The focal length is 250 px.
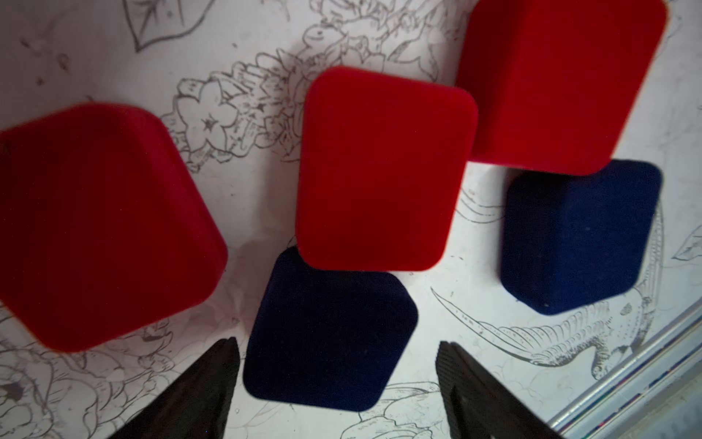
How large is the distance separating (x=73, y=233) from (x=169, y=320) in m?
0.052

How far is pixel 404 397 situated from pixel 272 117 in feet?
0.499

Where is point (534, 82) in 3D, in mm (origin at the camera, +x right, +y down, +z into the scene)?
(61, -39, 76)

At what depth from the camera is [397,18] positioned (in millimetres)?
84

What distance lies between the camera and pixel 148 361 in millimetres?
105

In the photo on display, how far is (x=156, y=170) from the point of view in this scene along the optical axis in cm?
6.5

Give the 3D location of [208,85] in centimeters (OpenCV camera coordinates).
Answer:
(-4.2, -3.9, 8.0)

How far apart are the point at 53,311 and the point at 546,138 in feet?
0.519

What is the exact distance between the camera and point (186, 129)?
8.2cm

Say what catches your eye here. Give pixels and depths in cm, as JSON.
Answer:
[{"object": "navy box", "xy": [330, 330], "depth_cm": 8.7}, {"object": "counter", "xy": [94, 56], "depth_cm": 7.2}]

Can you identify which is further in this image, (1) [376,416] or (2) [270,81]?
(1) [376,416]

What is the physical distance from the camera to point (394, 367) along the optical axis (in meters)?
0.098

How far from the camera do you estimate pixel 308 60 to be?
8.3cm

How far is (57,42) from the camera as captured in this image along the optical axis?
0.070 m

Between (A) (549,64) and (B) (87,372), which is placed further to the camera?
(B) (87,372)

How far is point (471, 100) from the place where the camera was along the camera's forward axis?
7.4cm
